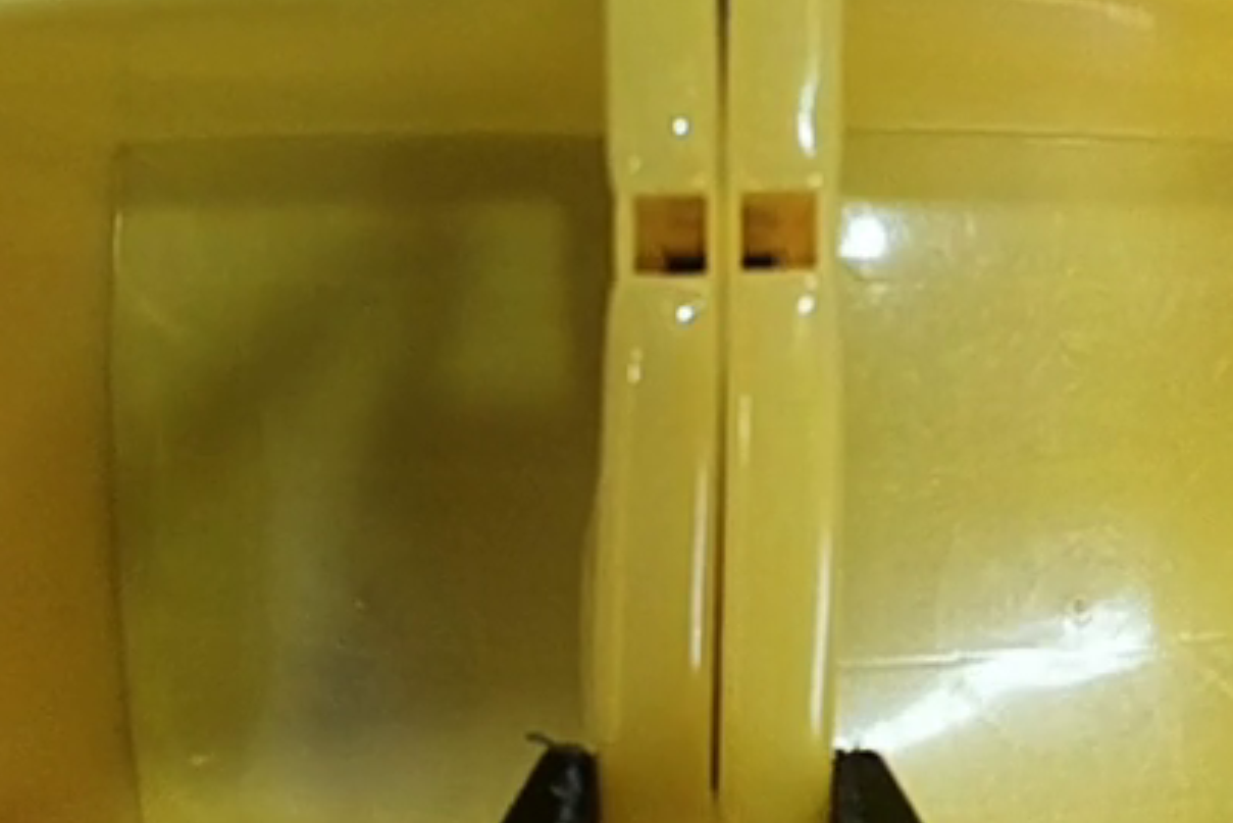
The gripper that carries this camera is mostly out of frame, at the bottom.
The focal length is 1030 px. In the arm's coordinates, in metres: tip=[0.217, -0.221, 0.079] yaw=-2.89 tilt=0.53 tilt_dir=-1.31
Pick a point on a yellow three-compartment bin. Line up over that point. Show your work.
Yellow three-compartment bin: at (298, 371)
Where the gripper would land: (713, 797)
Error right in the image ≈ -0.069 m
Error up in the image ≈ 0.041 m
Image right, in the arm's axes = (cos(yaw), sin(yaw)) = (cos(-2.89), sin(-2.89)) = (-0.969, -0.249)
Image up, in the arm's axes = (-sin(yaw), cos(yaw)) = (0.249, -0.969)
Move = error right × image right + error up × image up = -0.069 × (-0.969, -0.249) + 0.041 × (0.249, -0.969) = (0.077, -0.023) m
New position = tip + move = (0.217, -0.221) + (0.077, -0.023) = (0.294, -0.244) m
Length of the move = √(0.077² + (-0.023)²) = 0.080 m
Lined up before moving (within 0.02 m)? 0.080 ≥ 0.02, so no
